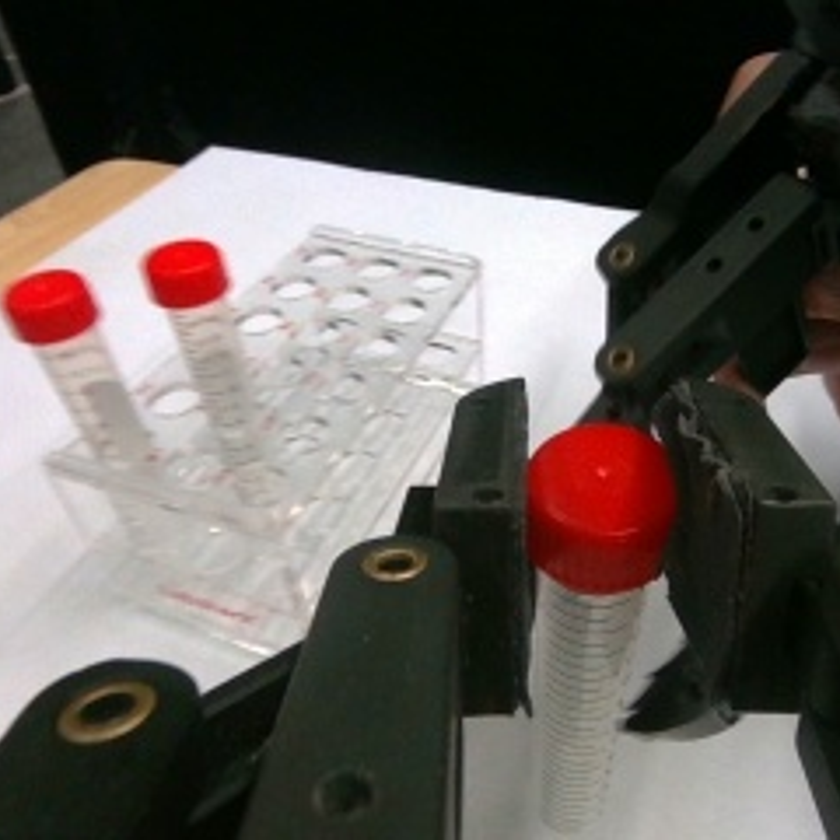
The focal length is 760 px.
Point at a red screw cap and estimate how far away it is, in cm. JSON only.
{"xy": [187, 271], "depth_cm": 20.0}
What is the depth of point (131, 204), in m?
0.489
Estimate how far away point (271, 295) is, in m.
0.294
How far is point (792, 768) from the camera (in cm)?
23.0
